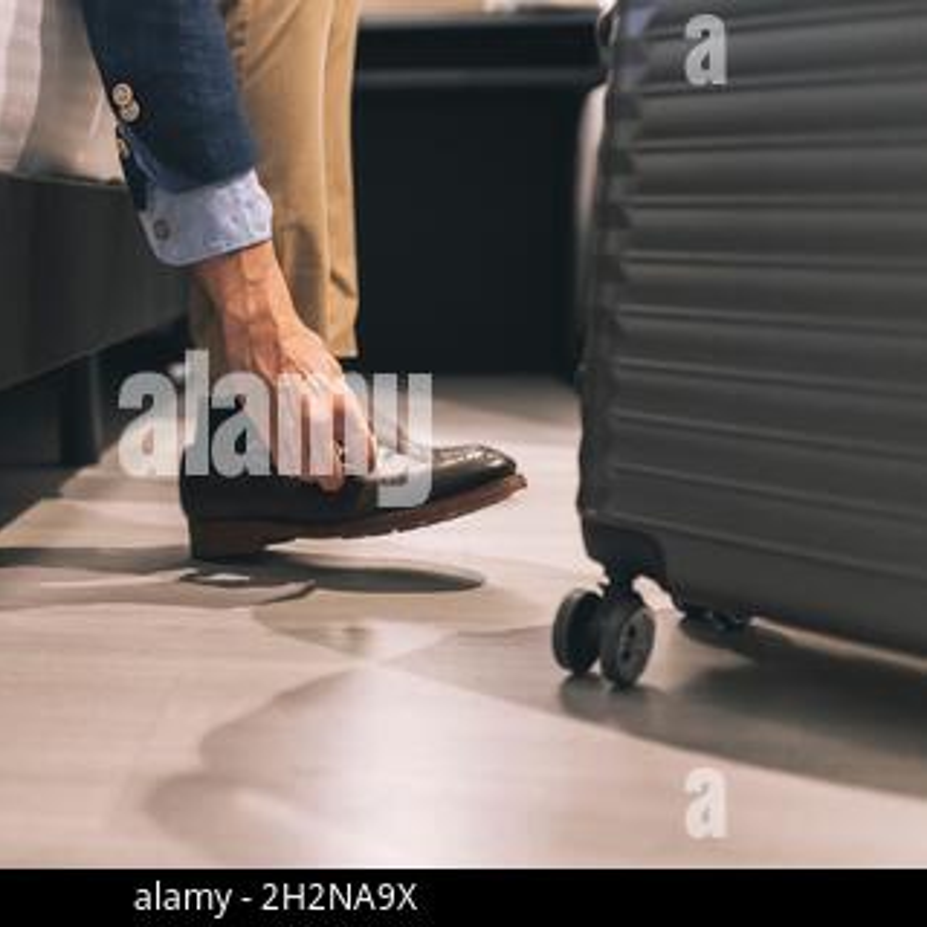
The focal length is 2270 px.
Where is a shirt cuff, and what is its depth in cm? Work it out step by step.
Position in the image: (207, 221)
Opposite edges: (146, 233), (270, 207)
Span in pixels = √((270 − 146)² + (233 − 207)²) = 127 px
True span ≈ 9.8 cm
Distance from the camera = focal length × true span / span in pixels = 2270 × 9.8 / 127 = 175.2 cm
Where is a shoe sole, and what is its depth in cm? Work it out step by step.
Position in the image: (346, 531)
Opposite edges: (192, 546), (525, 488)
Span in pixels = √((525 − 192)² + (546 − 488)²) = 338 px
True span ≈ 28.8 cm
Distance from the camera = focal length × true span / span in pixels = 2270 × 28.8 / 338 = 193.4 cm
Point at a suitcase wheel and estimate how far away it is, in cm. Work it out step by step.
Position in the image: (624, 638)
Opposite edges: (624, 688), (627, 592)
Span in pixels = √((627 − 624)² + (688 − 592)²) = 96 px
True span ≈ 6.6 cm
Distance from the camera = focal length × true span / span in pixels = 2270 × 6.6 / 96 = 156.1 cm
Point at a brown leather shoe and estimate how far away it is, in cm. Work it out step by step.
Position in the image: (346, 508)
Opposite edges: (189, 522), (519, 476)
Span in pixels = √((519 − 189)² + (522 − 476)²) = 333 px
True span ≈ 27.8 cm
Distance from the camera = focal length × true span / span in pixels = 2270 × 27.8 / 333 = 189.5 cm
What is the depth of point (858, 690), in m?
1.57
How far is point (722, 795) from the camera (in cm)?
140.7
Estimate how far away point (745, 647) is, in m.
1.66
